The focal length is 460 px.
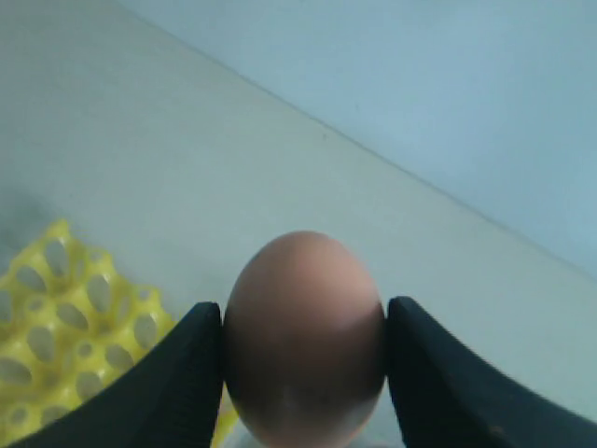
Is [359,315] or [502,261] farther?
[502,261]

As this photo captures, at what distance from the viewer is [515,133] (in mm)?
375

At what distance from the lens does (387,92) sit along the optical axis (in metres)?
0.425

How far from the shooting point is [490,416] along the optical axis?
0.219 ft

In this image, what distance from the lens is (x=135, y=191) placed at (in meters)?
0.422

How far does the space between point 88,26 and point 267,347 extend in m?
0.559

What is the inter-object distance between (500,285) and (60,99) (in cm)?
46.2

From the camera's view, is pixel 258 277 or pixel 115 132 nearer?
pixel 258 277

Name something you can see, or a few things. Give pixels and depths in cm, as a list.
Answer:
- tray (56, 327): 29.4 cm

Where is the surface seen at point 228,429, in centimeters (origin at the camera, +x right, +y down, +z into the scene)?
(-4.2, 13.7, 28.4)

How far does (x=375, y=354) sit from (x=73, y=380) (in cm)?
23.9

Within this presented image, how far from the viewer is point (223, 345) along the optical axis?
112mm

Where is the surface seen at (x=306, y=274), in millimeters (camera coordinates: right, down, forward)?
(2, 16, 105)

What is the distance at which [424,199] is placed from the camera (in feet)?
1.470

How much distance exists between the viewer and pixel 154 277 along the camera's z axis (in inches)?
14.79

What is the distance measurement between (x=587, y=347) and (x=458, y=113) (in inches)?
8.57

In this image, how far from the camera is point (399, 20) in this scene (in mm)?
367

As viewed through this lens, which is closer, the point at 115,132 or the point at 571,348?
the point at 571,348
